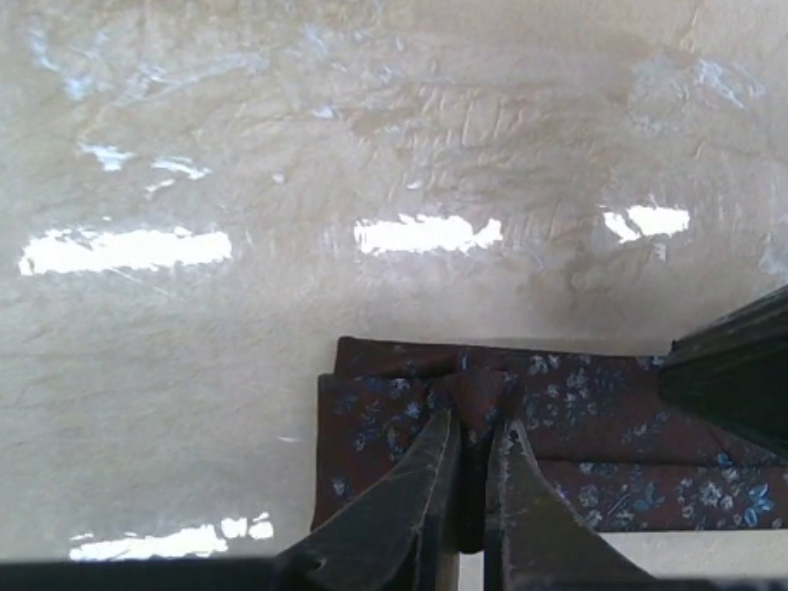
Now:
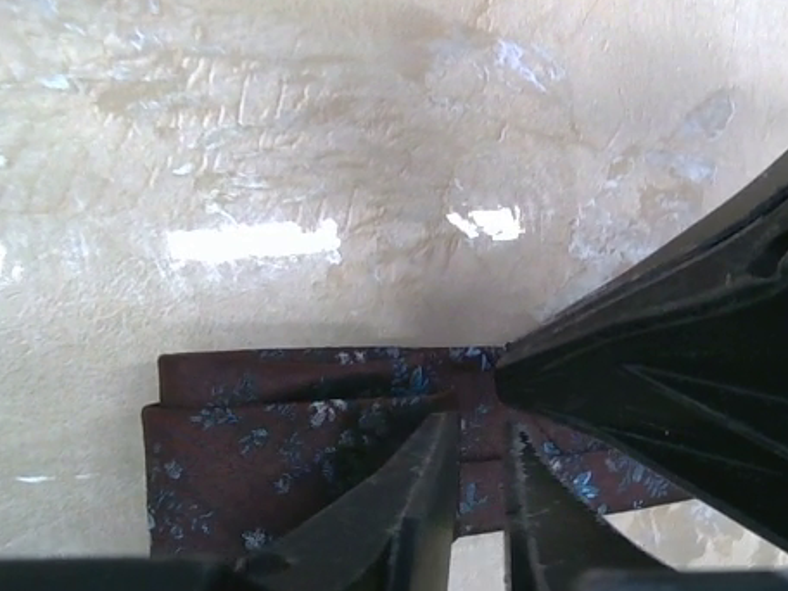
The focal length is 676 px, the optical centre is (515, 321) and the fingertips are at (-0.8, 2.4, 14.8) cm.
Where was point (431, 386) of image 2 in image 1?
[615, 390]
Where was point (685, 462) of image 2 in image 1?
out of view
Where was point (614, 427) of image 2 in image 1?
out of view
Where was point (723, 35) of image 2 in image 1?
out of view
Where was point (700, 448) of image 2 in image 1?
out of view
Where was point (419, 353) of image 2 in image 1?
[608, 360]
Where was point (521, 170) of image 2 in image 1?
[714, 186]
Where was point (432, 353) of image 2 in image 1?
[621, 360]
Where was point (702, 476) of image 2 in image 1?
out of view
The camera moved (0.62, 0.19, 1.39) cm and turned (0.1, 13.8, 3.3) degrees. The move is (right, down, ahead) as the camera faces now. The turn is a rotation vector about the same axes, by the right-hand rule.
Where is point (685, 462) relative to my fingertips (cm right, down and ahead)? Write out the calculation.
Match in image 1: out of view, so can't triangulate
Depth by eye ~ 14.1 cm
Right of the camera = (x - centre x) * depth / focal length = (685 - 515) * 14.1 / 676 = 3.5 cm
Down from the camera = (y - centre y) * depth / focal length = (462 - 321) * 14.1 / 676 = 2.9 cm
From the fingertips = (right, down, depth) - fingertips = (3.5, 2.9, 14.1) - (-0.8, 2.4, 14.8) = (4.3, 0.5, -0.7) cm
Would the fingertips close on that exact spot? maybe
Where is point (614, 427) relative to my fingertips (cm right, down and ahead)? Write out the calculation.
Match in image 1: out of view, so can't triangulate
Depth by eye ~ 14.7 cm
Right of the camera = (x - centre x) * depth / focal length = (614 - 515) * 14.7 / 676 = 2.2 cm
Down from the camera = (y - centre y) * depth / focal length = (427 - 321) * 14.7 / 676 = 2.3 cm
From the fingertips = (right, down, depth) - fingertips = (2.2, 2.3, 14.7) - (-0.8, 2.4, 14.8) = (3.0, -0.1, -0.1) cm
Would the fingertips close on that exact spot? maybe
